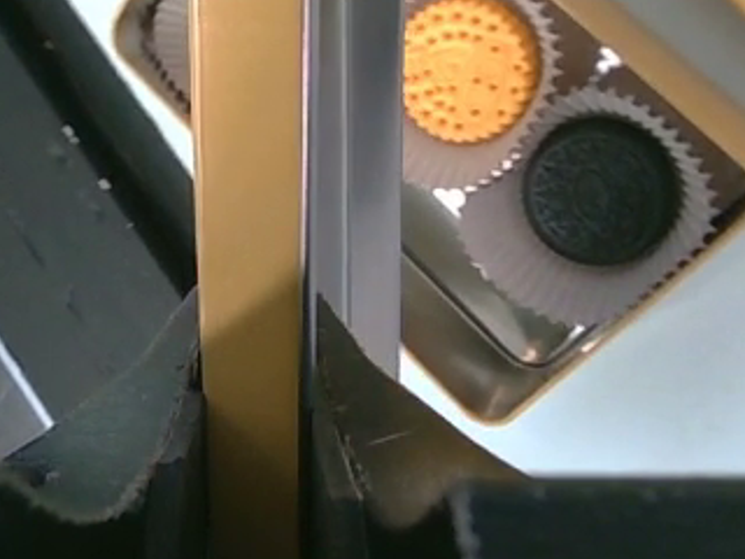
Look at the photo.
- Dragging the black cookie to the left in the image: away from the centre or toward the centre?
- Toward the centre.
- The black cookie would end up on which side, right or left, if the picture were turned through 360°?
- Right.
